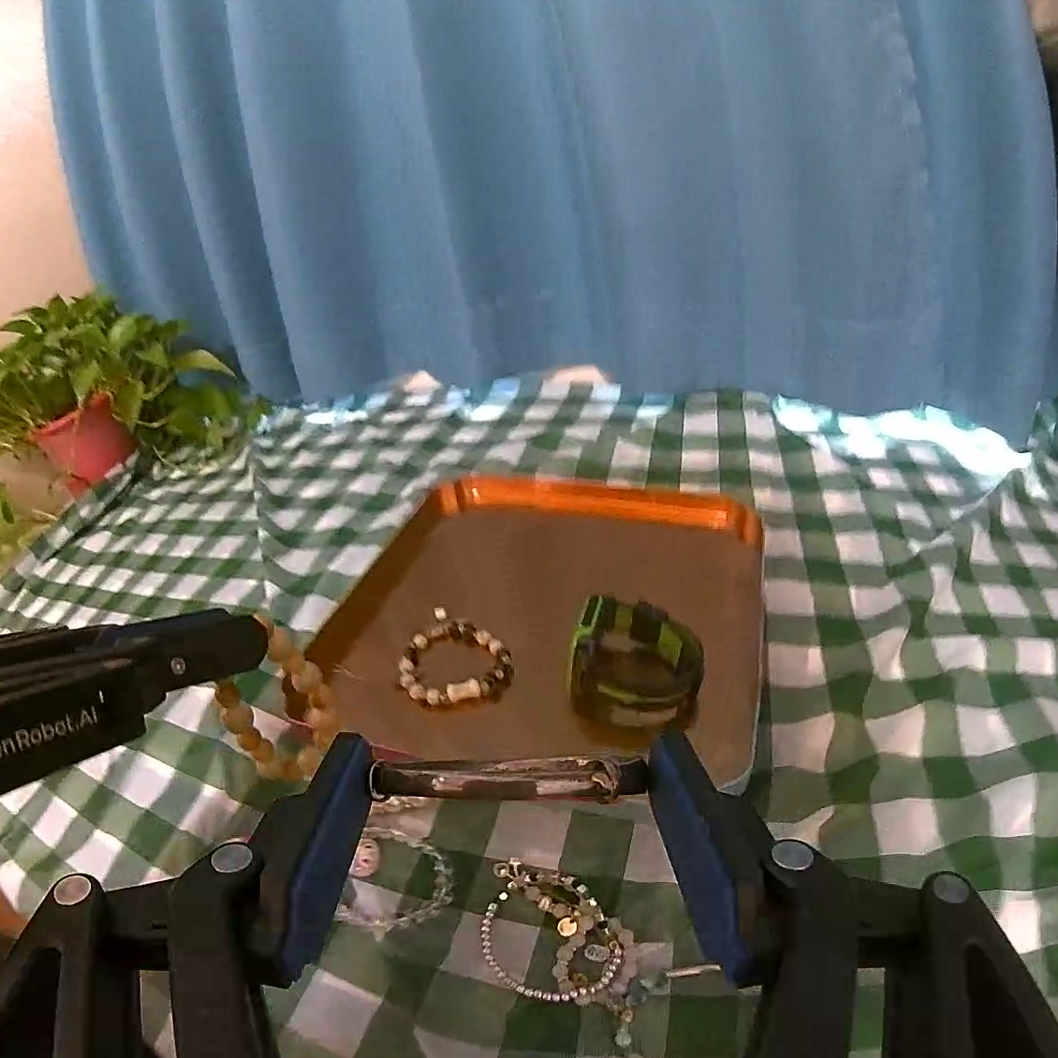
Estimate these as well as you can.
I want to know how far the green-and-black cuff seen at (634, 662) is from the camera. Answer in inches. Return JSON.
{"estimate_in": 11.1}
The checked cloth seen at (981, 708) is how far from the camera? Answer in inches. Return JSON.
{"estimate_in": 8.9}
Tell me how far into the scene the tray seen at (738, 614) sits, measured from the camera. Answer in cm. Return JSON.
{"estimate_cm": 31.7}
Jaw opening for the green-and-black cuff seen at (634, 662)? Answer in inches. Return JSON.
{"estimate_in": 2.6}
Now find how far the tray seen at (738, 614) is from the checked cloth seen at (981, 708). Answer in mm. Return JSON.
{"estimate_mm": 157}
